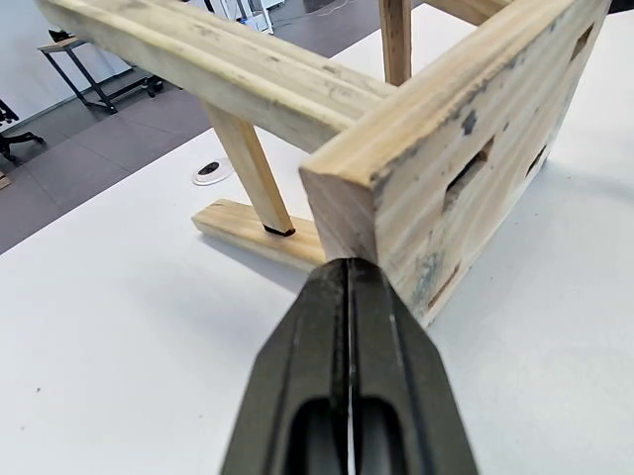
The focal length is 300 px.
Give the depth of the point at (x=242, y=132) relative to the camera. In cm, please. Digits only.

17.9

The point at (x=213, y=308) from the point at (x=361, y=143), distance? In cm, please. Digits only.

21.5

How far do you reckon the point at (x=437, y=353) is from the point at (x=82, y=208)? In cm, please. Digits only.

48.7

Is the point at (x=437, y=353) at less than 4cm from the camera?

No.

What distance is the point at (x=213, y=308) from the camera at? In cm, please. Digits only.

24.5

